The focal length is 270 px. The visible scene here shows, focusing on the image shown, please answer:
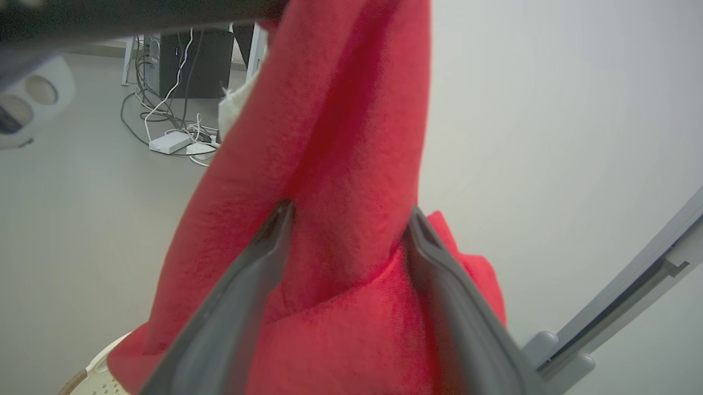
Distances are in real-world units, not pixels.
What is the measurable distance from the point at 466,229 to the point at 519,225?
0.347ft

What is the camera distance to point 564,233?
0.505 m

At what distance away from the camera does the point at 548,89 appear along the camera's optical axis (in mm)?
463

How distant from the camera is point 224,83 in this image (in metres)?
1.936

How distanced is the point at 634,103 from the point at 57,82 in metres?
2.373

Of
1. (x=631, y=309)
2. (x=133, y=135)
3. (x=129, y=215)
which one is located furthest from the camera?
(x=133, y=135)

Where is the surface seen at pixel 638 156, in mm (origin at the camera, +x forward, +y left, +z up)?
(421, -480, 66)

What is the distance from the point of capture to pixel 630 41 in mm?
390

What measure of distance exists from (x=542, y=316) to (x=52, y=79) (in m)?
2.465

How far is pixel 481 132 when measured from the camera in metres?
0.537

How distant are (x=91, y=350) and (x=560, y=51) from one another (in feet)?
3.295

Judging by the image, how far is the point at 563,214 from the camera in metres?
0.499

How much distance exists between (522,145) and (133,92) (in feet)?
6.686

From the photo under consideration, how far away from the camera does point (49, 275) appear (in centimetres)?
57.2

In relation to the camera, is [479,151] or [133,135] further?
[133,135]

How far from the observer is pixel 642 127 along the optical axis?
0.409 meters

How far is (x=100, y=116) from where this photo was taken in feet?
4.073

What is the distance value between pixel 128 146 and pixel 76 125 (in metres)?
0.283

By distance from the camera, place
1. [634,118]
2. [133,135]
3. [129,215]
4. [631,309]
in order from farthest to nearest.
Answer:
1. [133,135]
2. [129,215]
3. [631,309]
4. [634,118]

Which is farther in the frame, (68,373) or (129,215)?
(129,215)

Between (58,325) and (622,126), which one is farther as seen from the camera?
(58,325)

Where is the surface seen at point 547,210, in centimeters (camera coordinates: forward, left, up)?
(51.0, -38.5, -2.9)

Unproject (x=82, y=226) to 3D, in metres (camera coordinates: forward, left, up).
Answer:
(0.710, 0.730, -0.084)
